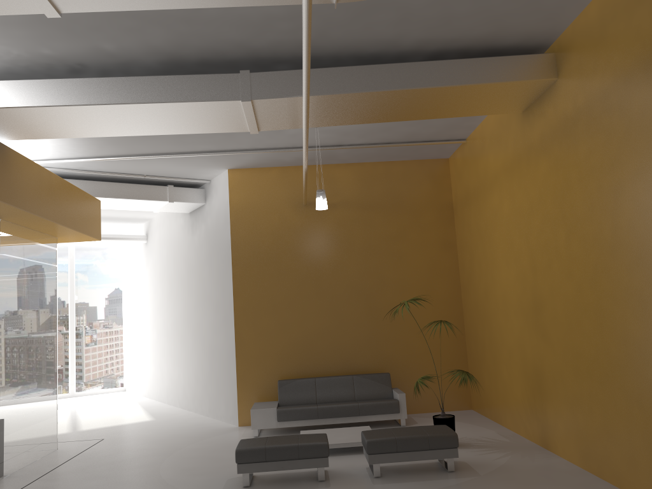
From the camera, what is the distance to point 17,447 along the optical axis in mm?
7461

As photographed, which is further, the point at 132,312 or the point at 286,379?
the point at 132,312

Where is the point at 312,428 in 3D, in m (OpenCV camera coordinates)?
(-0.22, 2.95, 9.06)

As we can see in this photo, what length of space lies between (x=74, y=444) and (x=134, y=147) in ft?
15.7

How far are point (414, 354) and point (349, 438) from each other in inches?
111

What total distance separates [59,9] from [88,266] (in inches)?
523

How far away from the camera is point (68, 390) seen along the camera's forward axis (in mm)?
15540

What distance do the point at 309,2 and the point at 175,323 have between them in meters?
10.1

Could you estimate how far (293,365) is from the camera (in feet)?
32.1

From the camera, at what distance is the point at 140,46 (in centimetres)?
555

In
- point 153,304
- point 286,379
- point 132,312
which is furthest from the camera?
point 132,312

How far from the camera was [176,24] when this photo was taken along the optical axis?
17.1ft

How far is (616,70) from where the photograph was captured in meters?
4.92

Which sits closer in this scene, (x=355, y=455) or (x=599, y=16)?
(x=599, y=16)

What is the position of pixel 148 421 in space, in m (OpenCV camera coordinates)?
(-3.36, 3.36, 10.69)

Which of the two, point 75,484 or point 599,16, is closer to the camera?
point 599,16

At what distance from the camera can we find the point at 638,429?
4.89 m

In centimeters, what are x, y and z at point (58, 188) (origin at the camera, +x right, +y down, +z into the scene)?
(-381, -79, 805)

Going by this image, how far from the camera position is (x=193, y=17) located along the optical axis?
16.7 feet

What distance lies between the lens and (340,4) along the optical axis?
16.6 feet

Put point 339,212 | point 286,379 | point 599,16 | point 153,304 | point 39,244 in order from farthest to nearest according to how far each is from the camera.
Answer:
1. point 153,304
2. point 339,212
3. point 286,379
4. point 39,244
5. point 599,16

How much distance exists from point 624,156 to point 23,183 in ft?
21.9

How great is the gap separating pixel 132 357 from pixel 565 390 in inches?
495
